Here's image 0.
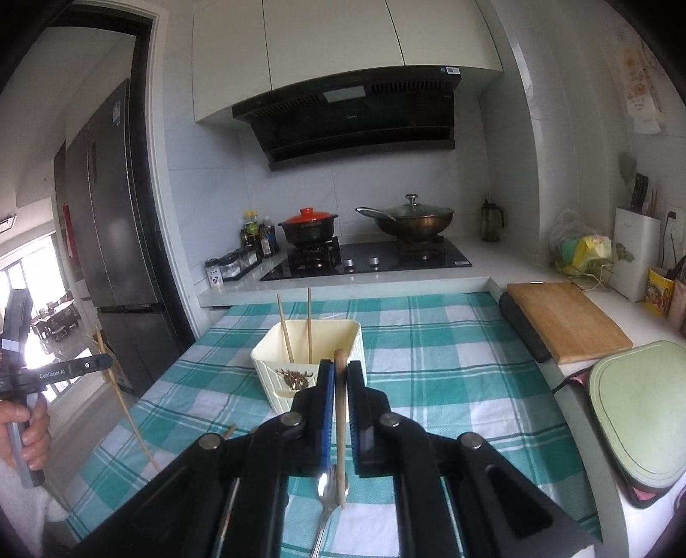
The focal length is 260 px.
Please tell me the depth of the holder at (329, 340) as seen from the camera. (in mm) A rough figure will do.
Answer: 471
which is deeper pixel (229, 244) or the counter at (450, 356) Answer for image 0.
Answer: pixel (229, 244)
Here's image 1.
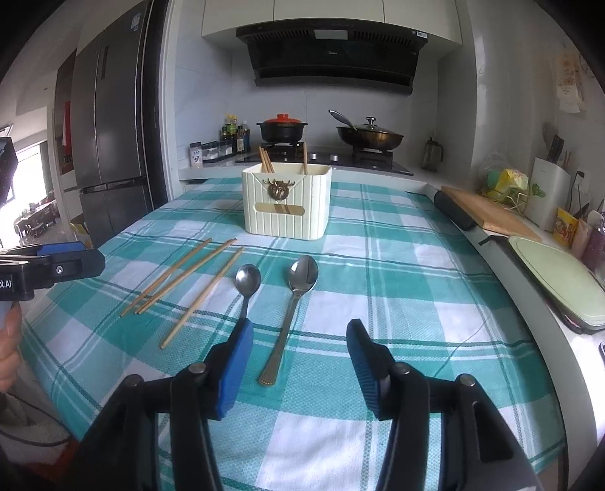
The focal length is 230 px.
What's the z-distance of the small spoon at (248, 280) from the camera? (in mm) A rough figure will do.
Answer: 306
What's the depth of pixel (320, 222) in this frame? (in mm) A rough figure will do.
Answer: 427
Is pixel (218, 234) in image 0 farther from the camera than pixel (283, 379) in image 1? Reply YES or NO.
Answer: YES.
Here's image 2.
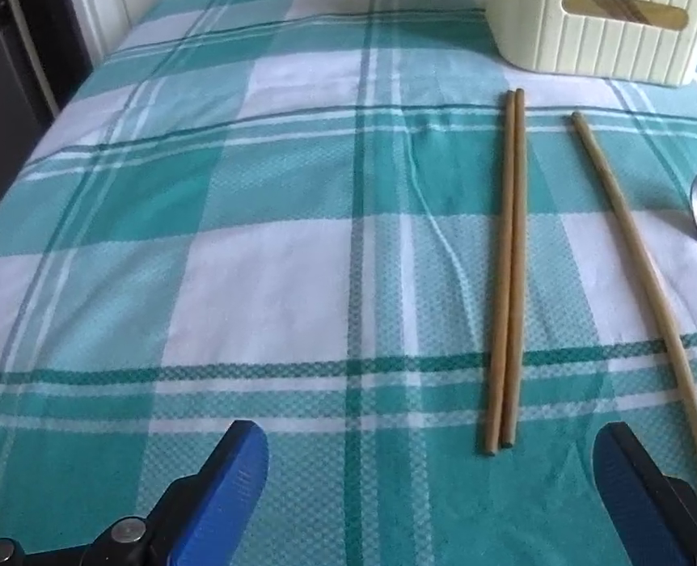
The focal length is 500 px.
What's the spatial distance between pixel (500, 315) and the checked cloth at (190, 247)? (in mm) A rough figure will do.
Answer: 146
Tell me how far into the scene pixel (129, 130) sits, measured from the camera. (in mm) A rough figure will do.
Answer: 313
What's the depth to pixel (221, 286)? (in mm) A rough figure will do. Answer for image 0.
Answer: 965
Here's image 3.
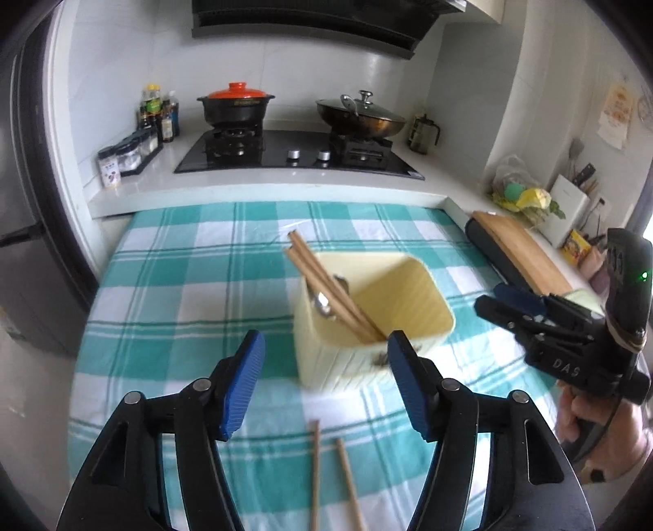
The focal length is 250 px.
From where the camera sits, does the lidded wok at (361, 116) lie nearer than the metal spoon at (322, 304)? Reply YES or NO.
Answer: NO.
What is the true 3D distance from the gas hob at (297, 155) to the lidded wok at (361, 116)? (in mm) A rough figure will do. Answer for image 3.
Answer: 225
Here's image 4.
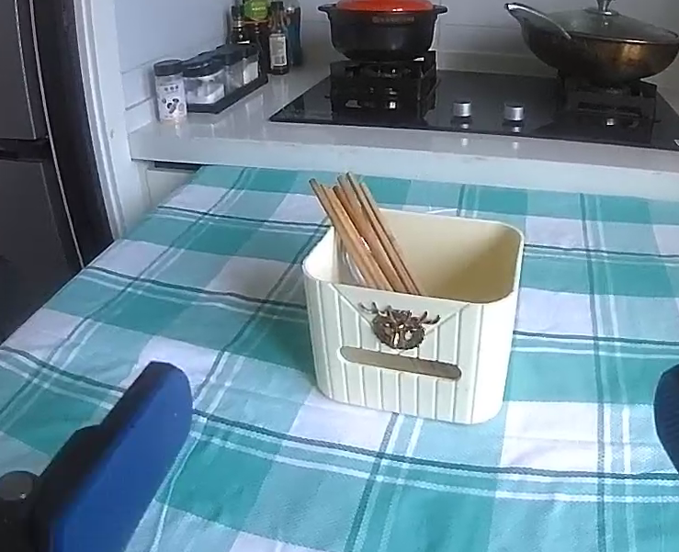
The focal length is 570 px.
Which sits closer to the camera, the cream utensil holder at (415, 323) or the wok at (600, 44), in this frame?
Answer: cream utensil holder
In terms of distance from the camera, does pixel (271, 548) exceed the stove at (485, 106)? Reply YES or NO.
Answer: NO.
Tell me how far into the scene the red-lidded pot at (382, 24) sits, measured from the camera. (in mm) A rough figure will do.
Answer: 952
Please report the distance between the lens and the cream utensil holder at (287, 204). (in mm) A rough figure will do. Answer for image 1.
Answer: 407
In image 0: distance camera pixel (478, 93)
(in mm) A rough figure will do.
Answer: 832
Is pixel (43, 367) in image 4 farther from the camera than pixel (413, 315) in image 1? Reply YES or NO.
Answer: YES.
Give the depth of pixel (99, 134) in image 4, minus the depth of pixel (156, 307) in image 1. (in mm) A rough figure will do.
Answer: 627
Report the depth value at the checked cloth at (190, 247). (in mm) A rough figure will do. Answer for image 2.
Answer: 233
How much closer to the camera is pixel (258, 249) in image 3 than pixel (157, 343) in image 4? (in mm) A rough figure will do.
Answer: 86
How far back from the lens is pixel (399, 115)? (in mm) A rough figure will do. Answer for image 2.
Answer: 285
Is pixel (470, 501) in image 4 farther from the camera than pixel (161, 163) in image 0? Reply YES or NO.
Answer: NO.
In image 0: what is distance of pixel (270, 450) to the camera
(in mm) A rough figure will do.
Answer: 61
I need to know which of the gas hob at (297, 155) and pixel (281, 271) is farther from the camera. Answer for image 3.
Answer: gas hob at (297, 155)
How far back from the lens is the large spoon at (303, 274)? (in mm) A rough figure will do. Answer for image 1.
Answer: 318
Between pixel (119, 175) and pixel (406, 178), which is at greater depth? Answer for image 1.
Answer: pixel (119, 175)
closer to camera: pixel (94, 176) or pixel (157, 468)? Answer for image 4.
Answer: pixel (157, 468)
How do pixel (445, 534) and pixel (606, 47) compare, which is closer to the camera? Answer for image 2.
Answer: pixel (445, 534)
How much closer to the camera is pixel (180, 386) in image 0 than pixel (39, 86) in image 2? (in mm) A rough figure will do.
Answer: 191
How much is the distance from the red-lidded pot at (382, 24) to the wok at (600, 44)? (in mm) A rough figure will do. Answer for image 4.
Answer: 394
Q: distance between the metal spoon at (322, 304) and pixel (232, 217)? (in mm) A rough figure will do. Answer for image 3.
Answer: 348
